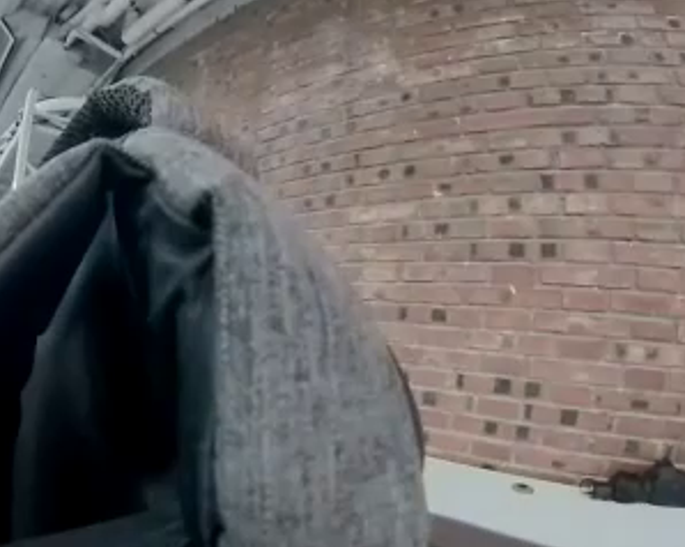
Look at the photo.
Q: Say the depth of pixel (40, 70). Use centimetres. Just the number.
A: 152.3
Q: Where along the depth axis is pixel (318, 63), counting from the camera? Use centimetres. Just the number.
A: 120.6
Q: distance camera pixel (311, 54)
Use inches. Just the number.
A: 48.1
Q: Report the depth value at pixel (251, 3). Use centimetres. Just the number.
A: 139.7
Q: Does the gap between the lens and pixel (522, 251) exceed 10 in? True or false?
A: True
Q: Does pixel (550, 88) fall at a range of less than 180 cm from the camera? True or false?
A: True
